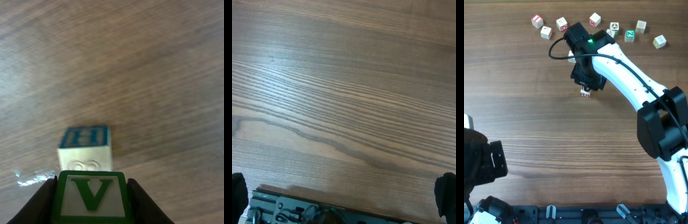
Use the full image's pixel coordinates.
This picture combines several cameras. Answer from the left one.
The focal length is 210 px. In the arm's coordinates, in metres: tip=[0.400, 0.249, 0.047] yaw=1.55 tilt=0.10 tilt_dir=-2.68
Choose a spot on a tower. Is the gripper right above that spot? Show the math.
Tower: pixel (84, 146)
Going straight down, the gripper lands at: (93, 160)
Offset right in the image ≈ -0.006 m
Offset up in the image ≈ 0.007 m
Image right, in the arm's axes = (cos(yaw), sin(yaw)) = (cos(1.55), sin(1.55)) = (0.021, 1.000)
Image up, in the arm's axes = (-sin(yaw), cos(yaw)) = (-1.000, 0.021)
Move = offset right * image right + offset up * image up = -0.006 * (0.021, 1.000) + 0.007 * (-1.000, 0.021) = (-0.007, -0.006) m
Goal = tip + move = (0.400, 0.249) + (-0.007, -0.006) = (0.393, 0.243) m
Distance to move = sqrt((-0.007)^2 + (-0.006)^2) = 0.009 m
Lined up (within 0.02 m)? 0.009 < 0.02, so yes
